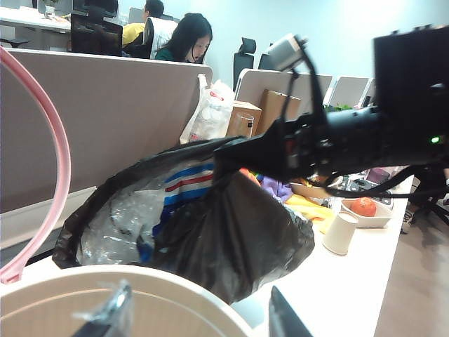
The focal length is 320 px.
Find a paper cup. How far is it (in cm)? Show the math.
Location: (340, 234)
Edges: (332, 253), (346, 213)
Apparent size = √((346 - 332)² + (253 - 213)²) = 42 px
Real size ≈ 11.4 cm
Distance = focal length · real size / apparent size = 320 · 11.4 / 42 = 86.9 cm
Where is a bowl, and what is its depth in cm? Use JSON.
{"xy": [373, 221], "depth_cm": 103.0}
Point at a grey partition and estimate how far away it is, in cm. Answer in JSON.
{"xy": [120, 119], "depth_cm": 77.2}
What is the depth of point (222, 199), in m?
0.36
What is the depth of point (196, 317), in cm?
27.6
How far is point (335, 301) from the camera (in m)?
0.69
